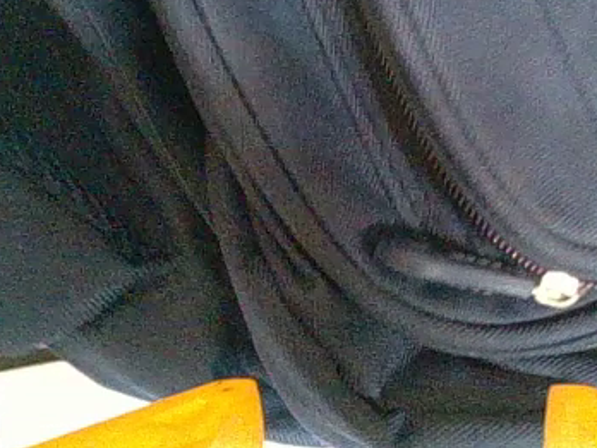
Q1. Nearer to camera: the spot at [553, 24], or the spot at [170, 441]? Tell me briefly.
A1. The spot at [170, 441] is closer.

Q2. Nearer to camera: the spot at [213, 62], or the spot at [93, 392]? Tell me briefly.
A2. The spot at [213, 62] is closer.

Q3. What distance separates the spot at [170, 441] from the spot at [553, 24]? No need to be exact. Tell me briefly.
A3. My estimate is 91 mm.

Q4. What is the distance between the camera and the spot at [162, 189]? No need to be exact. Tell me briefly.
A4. 136 mm or so.

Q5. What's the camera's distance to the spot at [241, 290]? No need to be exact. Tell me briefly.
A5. Somewhere near 125 mm.

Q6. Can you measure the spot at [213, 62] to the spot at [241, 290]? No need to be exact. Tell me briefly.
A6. Close to 40 mm.

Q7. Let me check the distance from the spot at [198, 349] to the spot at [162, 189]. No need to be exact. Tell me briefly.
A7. Estimated: 32 mm.

